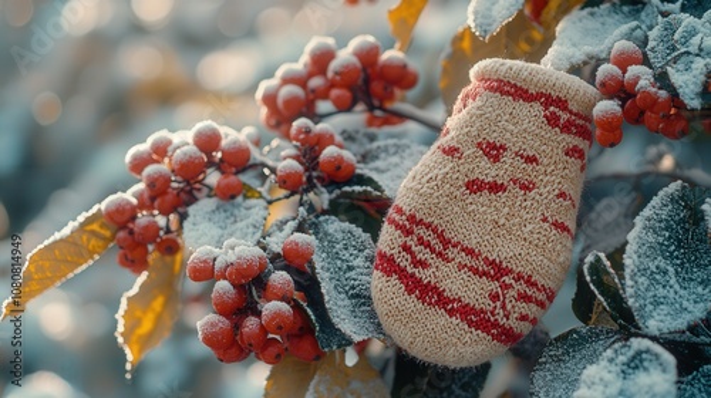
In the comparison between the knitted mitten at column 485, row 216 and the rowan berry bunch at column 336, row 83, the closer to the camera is the knitted mitten.
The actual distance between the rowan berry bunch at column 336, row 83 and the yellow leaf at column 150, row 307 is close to 11 cm.
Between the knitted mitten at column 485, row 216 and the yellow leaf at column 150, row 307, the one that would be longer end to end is the knitted mitten.
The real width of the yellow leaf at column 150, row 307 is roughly 2 cm.
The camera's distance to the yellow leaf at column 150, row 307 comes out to 43 cm.
